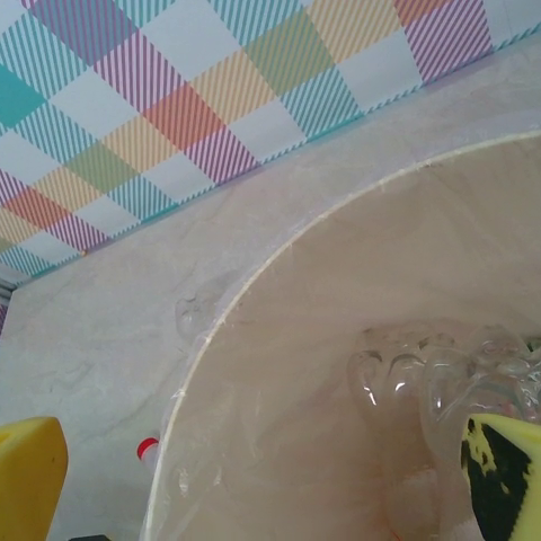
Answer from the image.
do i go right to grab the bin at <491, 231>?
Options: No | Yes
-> Yes
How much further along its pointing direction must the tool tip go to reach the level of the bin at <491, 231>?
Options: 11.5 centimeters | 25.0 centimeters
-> 11.5 centimeters
